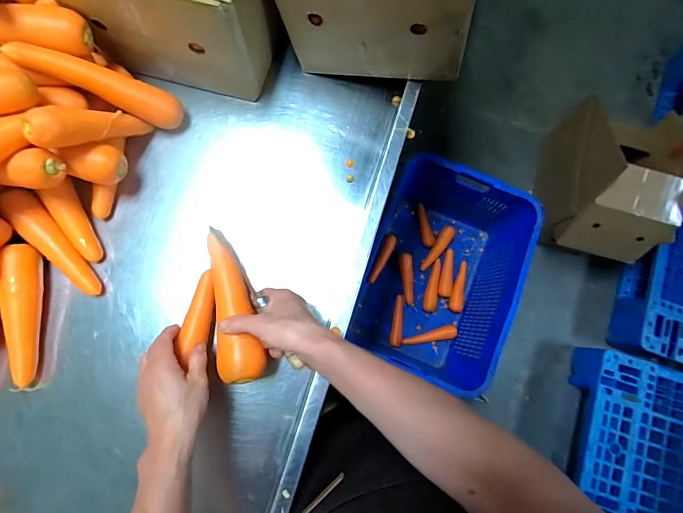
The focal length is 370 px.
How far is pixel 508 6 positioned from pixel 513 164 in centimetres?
93.4

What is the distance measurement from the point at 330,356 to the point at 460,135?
5.021ft

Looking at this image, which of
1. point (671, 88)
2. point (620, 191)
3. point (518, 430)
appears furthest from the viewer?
point (671, 88)

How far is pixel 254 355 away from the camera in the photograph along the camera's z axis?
1.442 feet

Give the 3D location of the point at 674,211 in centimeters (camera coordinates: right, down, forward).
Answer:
(100.0, -13.3, 111.7)

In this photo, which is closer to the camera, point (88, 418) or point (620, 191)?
point (88, 418)

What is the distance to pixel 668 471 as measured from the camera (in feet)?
4.067

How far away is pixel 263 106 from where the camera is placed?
580 mm

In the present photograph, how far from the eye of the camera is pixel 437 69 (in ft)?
1.740

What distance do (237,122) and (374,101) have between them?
219 mm

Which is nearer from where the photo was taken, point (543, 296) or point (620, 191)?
point (620, 191)

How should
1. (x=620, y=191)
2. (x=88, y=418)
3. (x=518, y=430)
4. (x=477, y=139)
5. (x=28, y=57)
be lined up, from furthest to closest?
(x=477, y=139)
(x=518, y=430)
(x=620, y=191)
(x=88, y=418)
(x=28, y=57)

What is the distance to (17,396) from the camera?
1.650 feet

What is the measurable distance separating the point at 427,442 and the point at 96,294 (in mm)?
465

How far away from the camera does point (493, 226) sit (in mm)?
1316

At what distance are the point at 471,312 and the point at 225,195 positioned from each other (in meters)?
0.984

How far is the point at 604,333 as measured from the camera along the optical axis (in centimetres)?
141.1

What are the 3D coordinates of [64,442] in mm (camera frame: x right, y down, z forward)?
(-368, 247, 495)

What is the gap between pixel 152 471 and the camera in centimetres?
36.7

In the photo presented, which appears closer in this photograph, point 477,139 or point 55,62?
point 55,62

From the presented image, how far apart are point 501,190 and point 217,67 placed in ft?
2.948

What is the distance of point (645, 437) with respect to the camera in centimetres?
121.0

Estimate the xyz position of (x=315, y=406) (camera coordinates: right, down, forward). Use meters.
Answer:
(-0.032, 0.188, 0.468)
